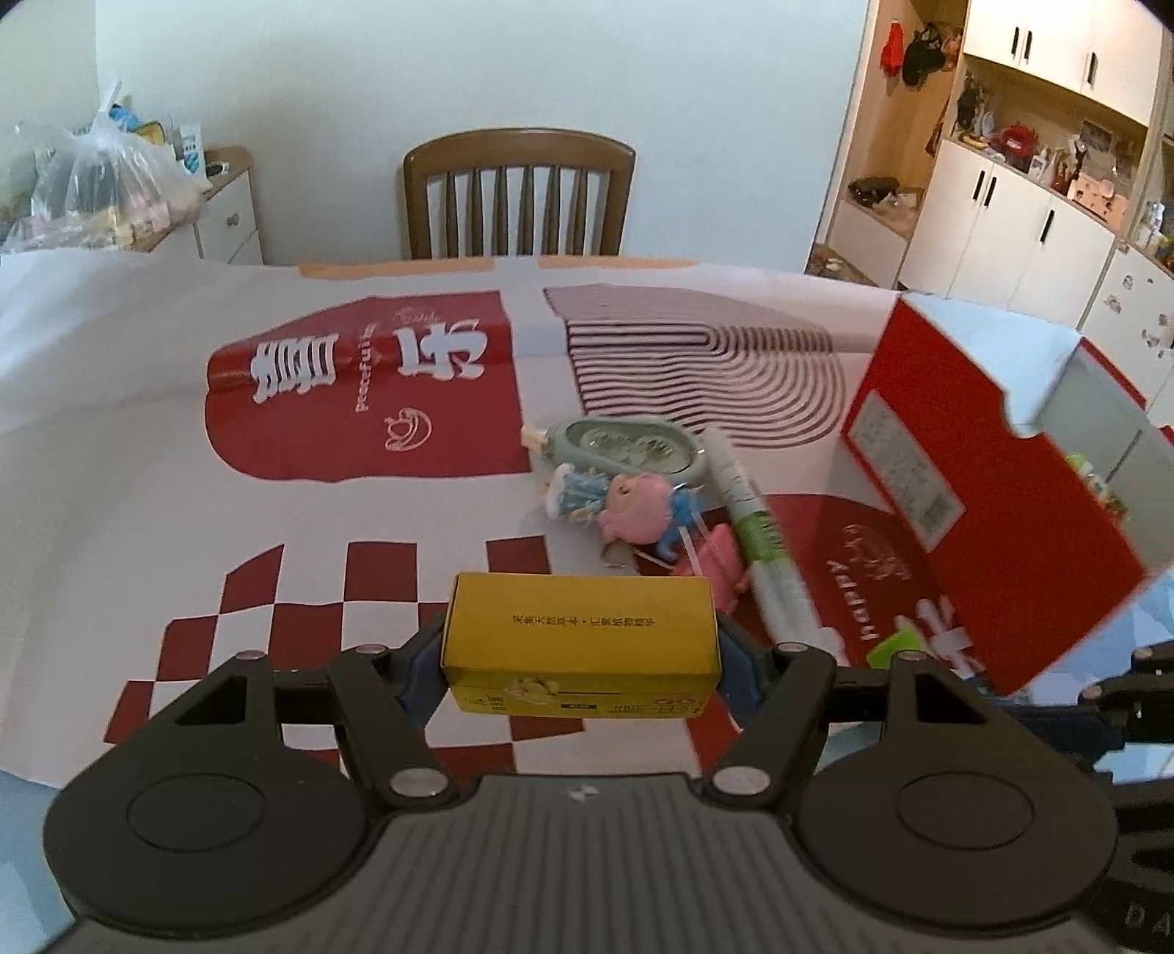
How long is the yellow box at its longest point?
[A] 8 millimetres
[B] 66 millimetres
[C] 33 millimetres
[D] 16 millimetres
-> [B]
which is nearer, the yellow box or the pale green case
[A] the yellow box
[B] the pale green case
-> [A]
